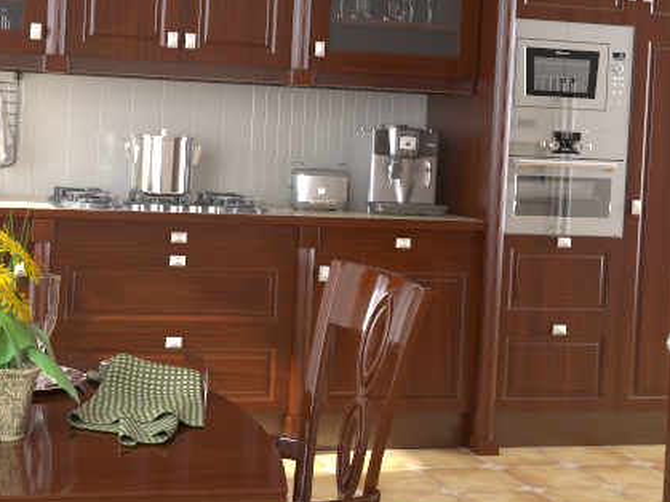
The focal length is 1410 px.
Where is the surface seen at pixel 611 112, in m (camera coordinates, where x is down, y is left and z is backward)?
(-0.50, -0.99, -5.15)

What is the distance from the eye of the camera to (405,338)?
175 cm

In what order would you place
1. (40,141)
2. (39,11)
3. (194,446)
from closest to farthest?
(194,446) < (39,11) < (40,141)

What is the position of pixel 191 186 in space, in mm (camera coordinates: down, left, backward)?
(-226, 502, -4907)

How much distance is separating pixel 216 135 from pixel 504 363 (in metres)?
1.34

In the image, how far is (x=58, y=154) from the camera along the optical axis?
508 centimetres

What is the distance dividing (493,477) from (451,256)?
2.54 feet

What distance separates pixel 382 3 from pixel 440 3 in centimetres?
22

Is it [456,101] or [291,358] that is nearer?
[291,358]

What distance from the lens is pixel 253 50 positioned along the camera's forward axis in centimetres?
481

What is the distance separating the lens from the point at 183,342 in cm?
471

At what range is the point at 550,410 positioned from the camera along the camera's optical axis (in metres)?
5.18

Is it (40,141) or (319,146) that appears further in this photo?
(319,146)

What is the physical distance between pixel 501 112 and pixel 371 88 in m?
0.46

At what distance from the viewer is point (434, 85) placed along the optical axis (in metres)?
5.05

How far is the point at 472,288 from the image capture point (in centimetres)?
503

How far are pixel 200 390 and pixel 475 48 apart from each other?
3365mm

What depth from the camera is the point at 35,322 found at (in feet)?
6.38

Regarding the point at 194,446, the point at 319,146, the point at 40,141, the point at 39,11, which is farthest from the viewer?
the point at 319,146

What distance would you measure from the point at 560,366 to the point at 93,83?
197cm

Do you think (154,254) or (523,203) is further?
(523,203)

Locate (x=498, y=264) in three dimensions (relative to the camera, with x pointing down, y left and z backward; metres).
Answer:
(0.04, -0.56, -4.98)

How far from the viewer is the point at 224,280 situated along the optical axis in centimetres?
473
